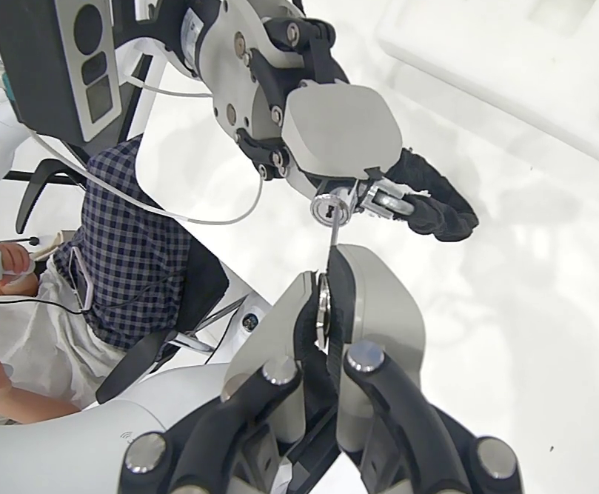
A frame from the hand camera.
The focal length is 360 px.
[request] Can you see whether pixel column 439, row 129 or the keyhole at column 329, row 210 is farther from the camera?
[reply] Pixel column 439, row 129.
[request] Verify: pixel column 352, row 229 has smaller depth from the camera than pixel column 260, row 463.
[reply] No.
[request] Where along the depth axis is pixel column 55, row 229, counting from the camera?
[reply] ~2150 millimetres.
[request] Quick one: depth of pixel column 545, row 167?
[reply] ~348 millimetres.
[request] I need to know if pixel column 235, row 425 is closer than 50 millimetres to the camera.
[reply] No.
[request] depth from camera for pixel column 496, row 149
[reply] ~373 millimetres.
